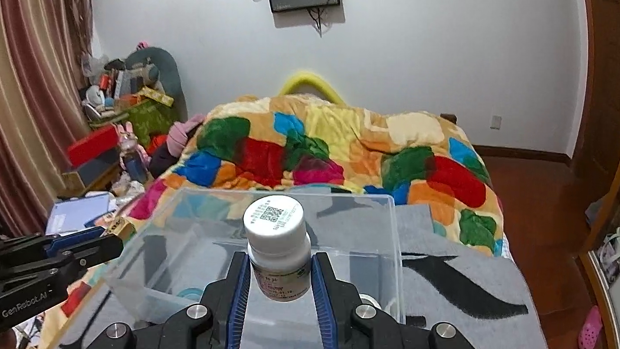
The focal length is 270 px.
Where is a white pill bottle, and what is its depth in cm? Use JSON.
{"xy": [279, 250], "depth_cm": 10.2}
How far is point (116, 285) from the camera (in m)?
0.20
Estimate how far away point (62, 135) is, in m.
1.33
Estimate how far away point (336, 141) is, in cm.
77.4
